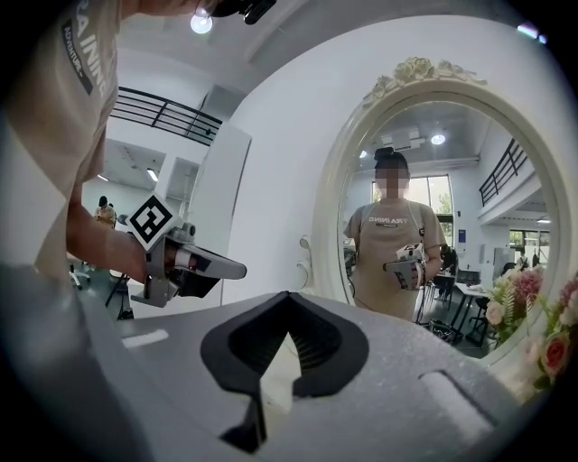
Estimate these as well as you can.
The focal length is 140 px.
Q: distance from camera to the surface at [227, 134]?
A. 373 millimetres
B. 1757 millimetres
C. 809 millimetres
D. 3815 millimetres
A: C
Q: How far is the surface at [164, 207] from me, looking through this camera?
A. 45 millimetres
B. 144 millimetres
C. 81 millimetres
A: B
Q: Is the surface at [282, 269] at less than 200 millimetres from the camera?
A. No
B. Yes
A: A
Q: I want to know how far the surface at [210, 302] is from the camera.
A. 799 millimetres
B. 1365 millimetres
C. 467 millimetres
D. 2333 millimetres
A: A
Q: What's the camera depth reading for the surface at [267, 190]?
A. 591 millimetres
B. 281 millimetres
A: A
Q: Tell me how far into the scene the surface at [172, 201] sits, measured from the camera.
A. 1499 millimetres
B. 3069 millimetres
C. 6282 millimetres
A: B
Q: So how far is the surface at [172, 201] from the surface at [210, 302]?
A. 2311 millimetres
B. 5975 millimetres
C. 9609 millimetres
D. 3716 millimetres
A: D
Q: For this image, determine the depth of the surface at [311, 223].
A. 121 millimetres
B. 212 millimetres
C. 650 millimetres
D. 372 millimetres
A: D
